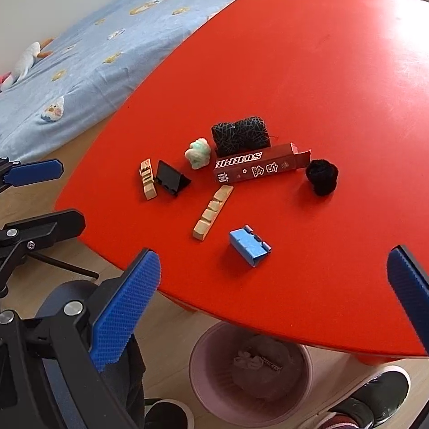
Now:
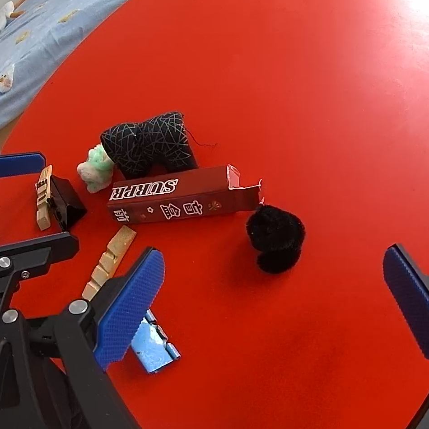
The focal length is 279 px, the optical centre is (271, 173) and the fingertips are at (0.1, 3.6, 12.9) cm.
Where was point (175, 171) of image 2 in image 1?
[258, 148]
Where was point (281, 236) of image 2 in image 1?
[326, 171]
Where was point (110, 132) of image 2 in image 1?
[218, 126]
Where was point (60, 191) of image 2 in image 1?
[173, 169]
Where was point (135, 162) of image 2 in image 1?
[232, 145]
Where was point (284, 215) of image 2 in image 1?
[326, 162]
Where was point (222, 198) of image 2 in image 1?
[289, 160]
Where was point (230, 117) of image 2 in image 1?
[284, 122]
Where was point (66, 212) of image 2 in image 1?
[179, 181]
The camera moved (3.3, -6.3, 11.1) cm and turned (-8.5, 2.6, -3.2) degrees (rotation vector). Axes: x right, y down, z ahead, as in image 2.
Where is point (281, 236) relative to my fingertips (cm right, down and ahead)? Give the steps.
In image 1: (326, 171)
Lens distortion: small
Corrected for the turn = (326, 171) rotated by (8.5, -2.6, 3.2) degrees = (315, 132)
Shift in y = 132 - 236 = -104 px
Pixels from centre = 132 - 173 = -41 px
Depth = (focal length · move down - pixels from centre · move ahead) / shift = (279 · (-6.3) - (-41) · 11.1) / (-104) = (-1757.7 - (-455.1)) / (-104) = -1302.6 / (-104) = 12.5 cm
Right of the camera = (x - centre x) · depth / focal length = (281 - 271) · 12.5 / 279 = 0.4 cm
Down from the camera = (y - centre y) · depth / focal length = (236 - 173) · 12.5 / 279 = 2.8 cm
Offset = (right, down, depth) - fingertips = (0.4, 2.8, 12.5) - (0.1, 3.6, 12.9) = (0.3, -0.8, -0.4) cm
Would closing now pinch that exact spot? yes
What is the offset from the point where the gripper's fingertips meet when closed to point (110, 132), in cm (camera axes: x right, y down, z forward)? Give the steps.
In image 1: (218, 126)
Lens distortion: too large to triangulate
Depth by eye ≈ 14.0 cm
Right of the camera ≈ -9.3 cm
Down from the camera ≈ -2.3 cm
Offset = (right, down, depth) - fingertips = (-9.3, -2.3, 14.0) - (0.1, 3.6, 12.9) = (-9.4, -5.9, 1.1) cm
Would closing now pinch that exact spot? no
